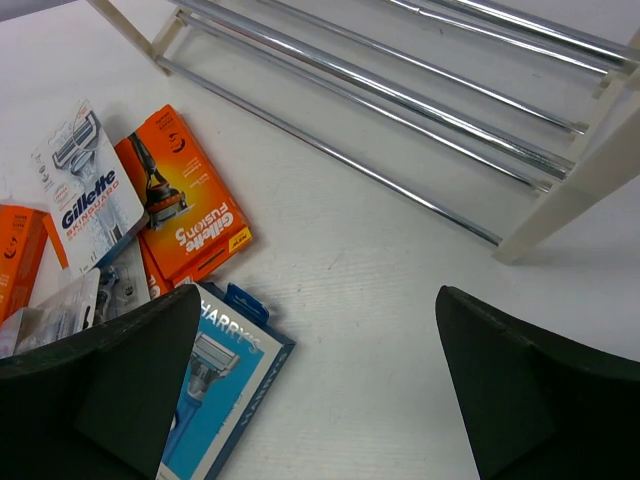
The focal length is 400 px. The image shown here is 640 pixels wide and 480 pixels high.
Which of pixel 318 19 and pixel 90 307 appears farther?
pixel 318 19

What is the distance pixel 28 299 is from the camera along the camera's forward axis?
466mm

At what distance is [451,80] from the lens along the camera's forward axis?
1.274ft

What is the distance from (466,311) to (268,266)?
0.974 ft

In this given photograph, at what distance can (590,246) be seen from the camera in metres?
0.329

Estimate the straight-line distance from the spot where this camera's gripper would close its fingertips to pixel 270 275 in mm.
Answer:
250

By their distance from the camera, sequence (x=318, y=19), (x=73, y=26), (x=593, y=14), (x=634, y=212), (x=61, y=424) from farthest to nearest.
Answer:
(x=73, y=26), (x=318, y=19), (x=593, y=14), (x=634, y=212), (x=61, y=424)

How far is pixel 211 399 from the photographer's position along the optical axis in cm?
34.7

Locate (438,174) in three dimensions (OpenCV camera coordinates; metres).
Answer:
(0.115, -0.061, 0.374)

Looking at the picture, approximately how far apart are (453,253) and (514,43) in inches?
8.47

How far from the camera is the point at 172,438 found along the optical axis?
13.73 inches

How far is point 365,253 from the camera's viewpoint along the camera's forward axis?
0.376 meters

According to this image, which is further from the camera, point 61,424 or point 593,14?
point 593,14

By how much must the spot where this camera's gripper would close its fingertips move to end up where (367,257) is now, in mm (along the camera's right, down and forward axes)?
(50, -1, 225)

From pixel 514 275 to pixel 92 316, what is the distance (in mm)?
367

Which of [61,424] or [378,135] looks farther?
[378,135]

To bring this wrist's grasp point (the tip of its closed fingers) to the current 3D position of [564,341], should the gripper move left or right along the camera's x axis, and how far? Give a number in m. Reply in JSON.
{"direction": "right", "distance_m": 0.058}

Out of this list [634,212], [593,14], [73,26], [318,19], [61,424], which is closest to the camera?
[61,424]

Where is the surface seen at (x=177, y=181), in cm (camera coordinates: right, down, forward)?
(-14.9, -6.1, 41.7)

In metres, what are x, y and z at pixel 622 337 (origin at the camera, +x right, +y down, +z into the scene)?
(0.242, 0.079, 0.310)

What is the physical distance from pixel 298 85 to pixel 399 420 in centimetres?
35.1

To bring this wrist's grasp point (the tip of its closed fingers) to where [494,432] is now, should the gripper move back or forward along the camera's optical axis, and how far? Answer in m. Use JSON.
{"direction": "back", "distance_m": 0.051}

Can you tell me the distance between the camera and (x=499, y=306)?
337 millimetres

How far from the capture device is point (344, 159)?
0.398 meters

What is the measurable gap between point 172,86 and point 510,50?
377 mm

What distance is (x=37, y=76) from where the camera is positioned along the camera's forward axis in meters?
0.541

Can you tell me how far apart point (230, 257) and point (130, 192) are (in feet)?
0.385
